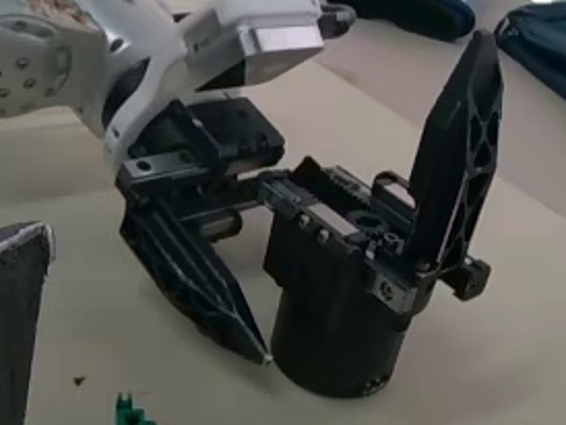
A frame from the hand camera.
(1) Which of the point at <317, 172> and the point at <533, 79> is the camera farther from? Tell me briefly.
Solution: the point at <533, 79>
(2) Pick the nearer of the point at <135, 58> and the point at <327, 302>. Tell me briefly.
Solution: The nearer one is the point at <327, 302>.
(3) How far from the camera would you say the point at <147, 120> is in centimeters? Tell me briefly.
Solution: The depth is 31.8 cm.
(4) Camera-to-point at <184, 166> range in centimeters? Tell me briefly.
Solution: The depth is 31.7 cm.
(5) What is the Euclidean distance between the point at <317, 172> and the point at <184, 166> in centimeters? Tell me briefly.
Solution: I'd say 5.4 cm.
